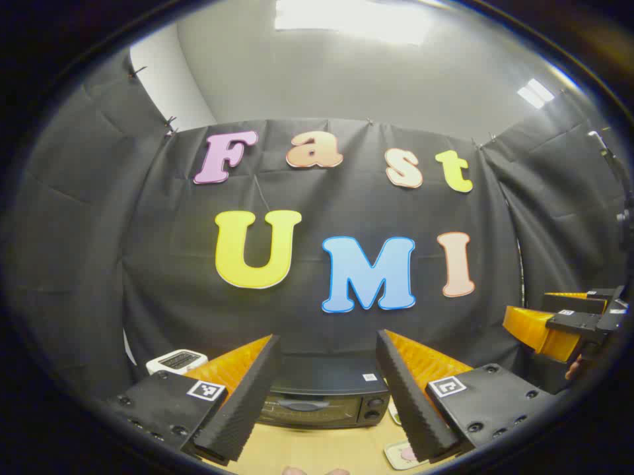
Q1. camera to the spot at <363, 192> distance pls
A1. Around 34.4 inches.

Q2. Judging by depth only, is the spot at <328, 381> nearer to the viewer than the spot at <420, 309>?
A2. Yes

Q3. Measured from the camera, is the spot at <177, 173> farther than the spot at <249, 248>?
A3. Yes

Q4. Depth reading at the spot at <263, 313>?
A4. About 27.7 inches from the camera.

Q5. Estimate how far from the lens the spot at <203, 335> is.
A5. The depth is 26.3 inches.

